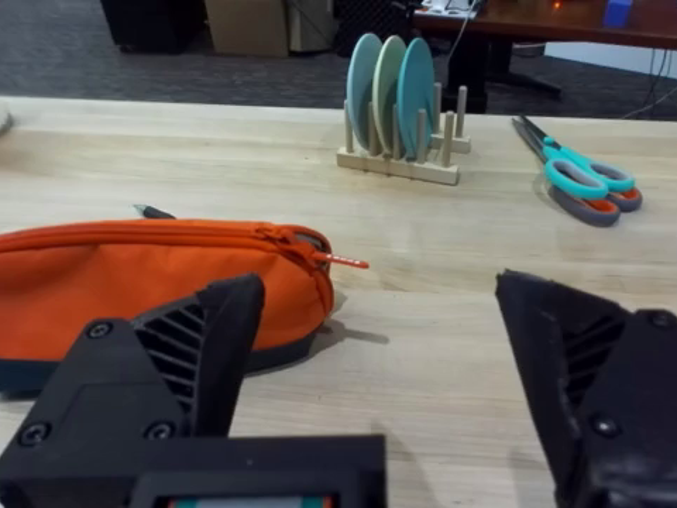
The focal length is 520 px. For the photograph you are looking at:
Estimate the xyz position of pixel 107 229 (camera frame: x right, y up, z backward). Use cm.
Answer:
(-13.5, 1.5, -31.5)

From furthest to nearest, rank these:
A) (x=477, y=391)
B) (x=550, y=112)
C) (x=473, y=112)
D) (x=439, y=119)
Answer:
(x=550, y=112) → (x=473, y=112) → (x=439, y=119) → (x=477, y=391)

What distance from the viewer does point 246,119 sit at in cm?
63.2

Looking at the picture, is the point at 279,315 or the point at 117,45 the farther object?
the point at 117,45

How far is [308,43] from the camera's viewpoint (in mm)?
3117

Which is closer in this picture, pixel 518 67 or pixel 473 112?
pixel 473 112

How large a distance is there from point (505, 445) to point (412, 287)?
0.141 metres

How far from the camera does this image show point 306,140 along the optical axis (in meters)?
0.587

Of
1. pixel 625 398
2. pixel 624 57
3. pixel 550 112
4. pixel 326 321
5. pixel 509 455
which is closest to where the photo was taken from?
pixel 625 398

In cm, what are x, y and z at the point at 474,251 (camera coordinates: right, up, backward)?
(11.6, 0.2, -43.0)

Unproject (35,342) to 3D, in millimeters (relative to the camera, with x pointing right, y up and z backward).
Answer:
(-175, -51, -315)

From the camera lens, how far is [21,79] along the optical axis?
299.8 cm

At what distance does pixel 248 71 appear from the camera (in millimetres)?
2996

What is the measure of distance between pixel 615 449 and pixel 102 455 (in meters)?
0.102

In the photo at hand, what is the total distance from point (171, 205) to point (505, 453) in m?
0.365

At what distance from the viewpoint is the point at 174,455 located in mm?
103

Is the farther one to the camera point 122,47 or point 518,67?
point 122,47

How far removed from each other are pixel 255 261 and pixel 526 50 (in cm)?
305.2

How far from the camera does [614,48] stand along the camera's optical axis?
9.113 ft

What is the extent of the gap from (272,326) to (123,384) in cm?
20.1

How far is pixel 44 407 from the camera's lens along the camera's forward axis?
12.2 cm

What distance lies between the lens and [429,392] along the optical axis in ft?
1.083

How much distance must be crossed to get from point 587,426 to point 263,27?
10.758ft
